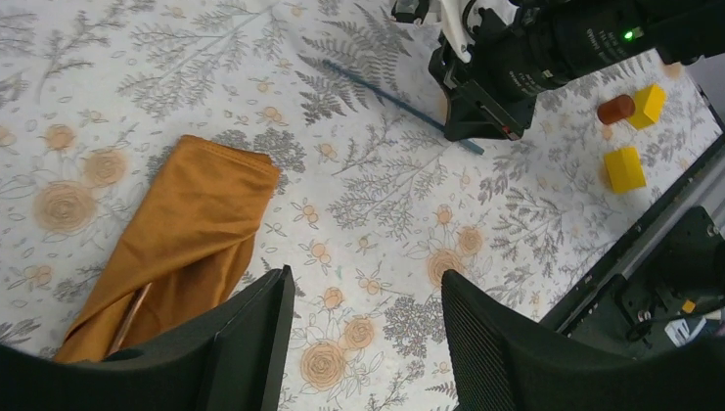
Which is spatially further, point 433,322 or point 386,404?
point 433,322

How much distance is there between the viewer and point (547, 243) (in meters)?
0.46

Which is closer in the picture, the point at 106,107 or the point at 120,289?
the point at 120,289

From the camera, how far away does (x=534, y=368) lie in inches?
2.42

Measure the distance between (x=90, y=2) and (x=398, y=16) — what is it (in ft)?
0.84

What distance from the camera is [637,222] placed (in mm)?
506

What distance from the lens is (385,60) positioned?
1.427 feet

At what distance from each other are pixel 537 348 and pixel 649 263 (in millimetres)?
518

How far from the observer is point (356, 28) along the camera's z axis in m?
0.43

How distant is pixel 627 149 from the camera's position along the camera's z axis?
0.49 m

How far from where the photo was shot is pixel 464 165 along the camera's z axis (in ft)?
1.45

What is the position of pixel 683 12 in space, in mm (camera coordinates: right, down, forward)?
(165, -99, 214)

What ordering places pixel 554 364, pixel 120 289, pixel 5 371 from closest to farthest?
1. pixel 5 371
2. pixel 554 364
3. pixel 120 289

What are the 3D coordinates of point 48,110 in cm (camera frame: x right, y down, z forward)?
(-24.3, -7.4, 33.0)

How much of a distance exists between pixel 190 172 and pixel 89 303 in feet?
0.39

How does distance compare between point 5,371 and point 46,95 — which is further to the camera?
point 46,95

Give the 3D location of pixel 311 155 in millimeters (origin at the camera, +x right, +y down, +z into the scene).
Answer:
(-46, -46, 390)

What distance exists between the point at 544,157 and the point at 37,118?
0.48 metres

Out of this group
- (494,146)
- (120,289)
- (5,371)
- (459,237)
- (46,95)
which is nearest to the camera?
(5,371)

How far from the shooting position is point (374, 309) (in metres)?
0.38

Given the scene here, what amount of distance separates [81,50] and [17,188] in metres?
0.12

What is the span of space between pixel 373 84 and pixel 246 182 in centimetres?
16.7

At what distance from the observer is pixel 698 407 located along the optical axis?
0.113ft
